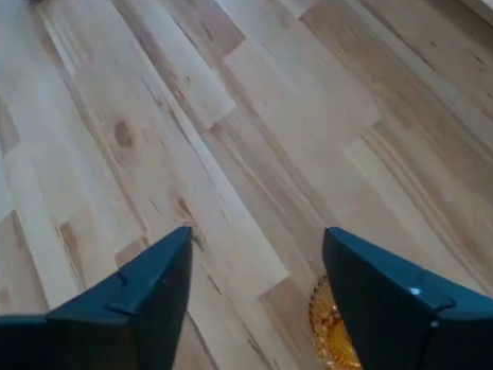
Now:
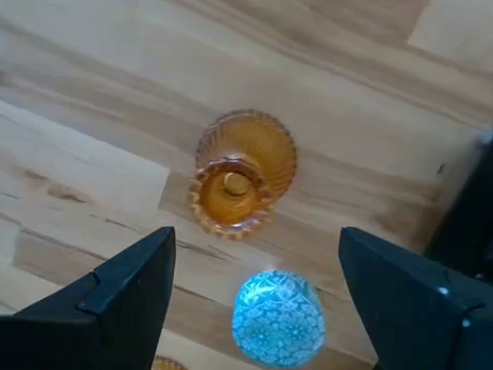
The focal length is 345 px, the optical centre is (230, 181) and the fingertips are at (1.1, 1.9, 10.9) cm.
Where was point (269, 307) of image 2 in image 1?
out of view
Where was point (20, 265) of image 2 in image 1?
[119, 260]
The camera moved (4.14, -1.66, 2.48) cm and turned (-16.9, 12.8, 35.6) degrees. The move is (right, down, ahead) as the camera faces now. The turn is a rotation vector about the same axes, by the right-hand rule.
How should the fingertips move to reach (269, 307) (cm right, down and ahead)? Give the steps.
In image 1: out of view, so can't triangulate
Depth by eye: about 22.3 cm
Right of the camera = (x - centre x) * depth / focal length = (269 - 230) * 22.3 / 345 = 2.5 cm
Down from the camera = (y - centre y) * depth / focal length = (307 - 181) * 22.3 / 345 = 8.1 cm
From the fingertips = (right, down, depth) - fingertips = (2.5, 8.1, 22.3) - (1.1, 1.9, 10.9) = (1.4, 6.2, 11.4) cm
Between the fingers? no
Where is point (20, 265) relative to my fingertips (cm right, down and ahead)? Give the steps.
In image 1: (119, 260)
Lens distortion: small
With the camera's turn undone = (119, 260) rotated by (16.9, -12.8, -35.6) degrees = (80, 240)
Parallax in x = 80 - 20 = 60 px
Pixels from centre = 80 - 230 = -150 px
Depth = (focal length * move right - pixels from centre * move ahead) / parallax = (345 * 4.14 - (-150) * 2.48) / 60 = (1428.3 - (-372)) / 60 = 1800.3 / 60 = 30.0 cm
Right of the camera: about -18.4 cm
Down from the camera: about 7.4 cm
From the fingertips = (right, down, depth) - fingertips = (-18.4, 7.4, 30.0) - (1.1, 1.9, 10.9) = (-19.5, 5.5, 19.1) cm
Between the fingers? no
